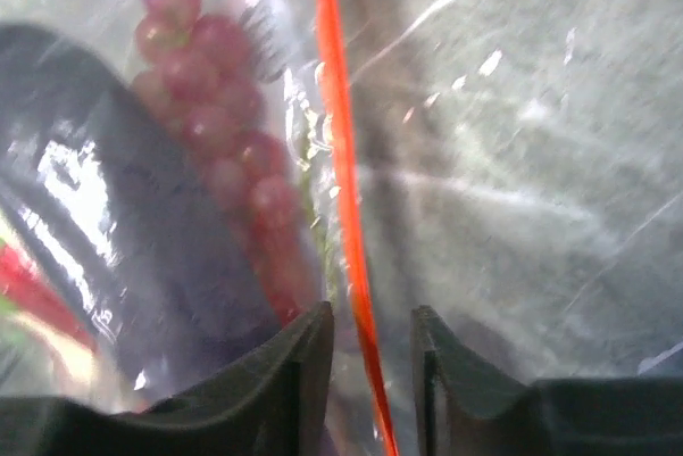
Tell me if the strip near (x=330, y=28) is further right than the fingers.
no
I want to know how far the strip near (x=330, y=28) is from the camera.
It's 162 millimeters away.
